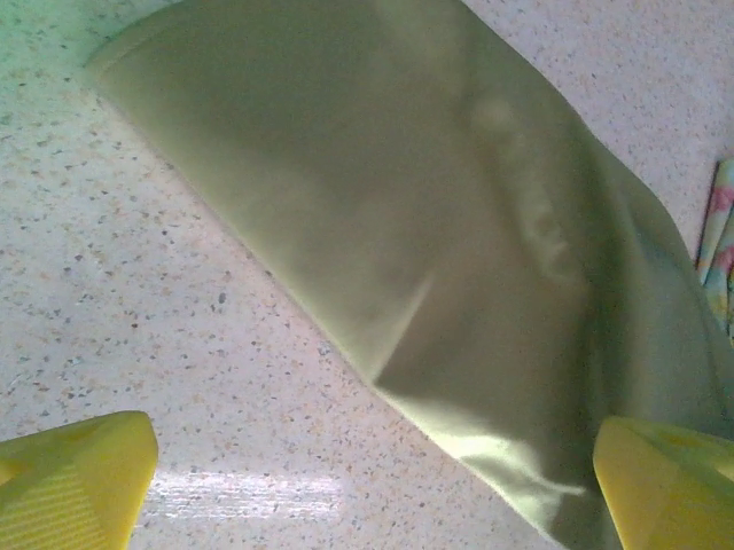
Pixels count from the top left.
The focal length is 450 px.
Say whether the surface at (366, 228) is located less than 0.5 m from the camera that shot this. Yep
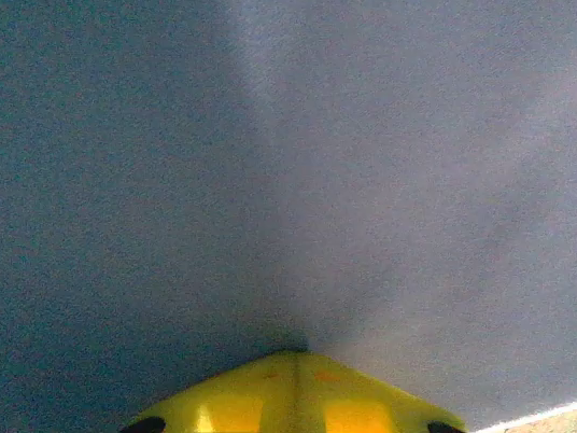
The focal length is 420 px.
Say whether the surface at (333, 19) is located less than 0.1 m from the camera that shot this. Yep
